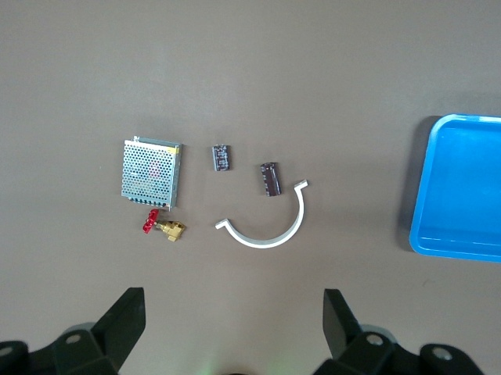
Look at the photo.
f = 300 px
Is the white curved clip left or right of the gripper, and by how much (centimetres)? Digits only. Use signs: + is right. -> +2.4
How far into the scene is the white curved clip, counting from the camera (centimetres)? Digits only. -> 60.8
